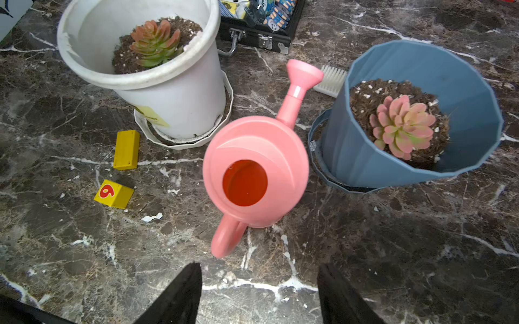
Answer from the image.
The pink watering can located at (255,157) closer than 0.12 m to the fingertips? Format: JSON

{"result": true}

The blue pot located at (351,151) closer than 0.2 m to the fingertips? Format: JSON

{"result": true}

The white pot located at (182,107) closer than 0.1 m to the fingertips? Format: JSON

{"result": false}

